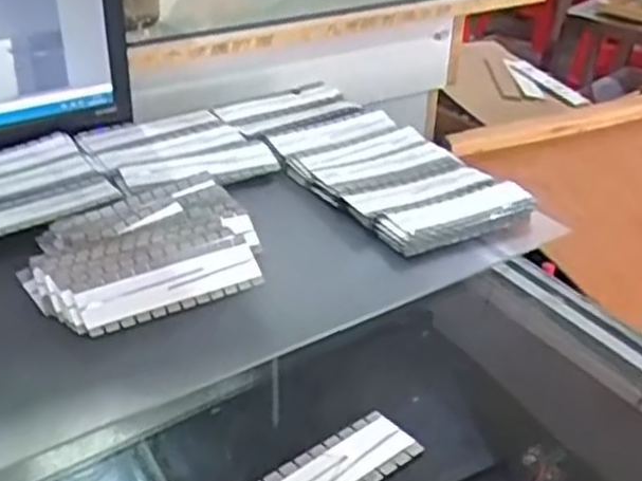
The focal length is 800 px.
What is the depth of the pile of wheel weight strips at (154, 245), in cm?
56.0
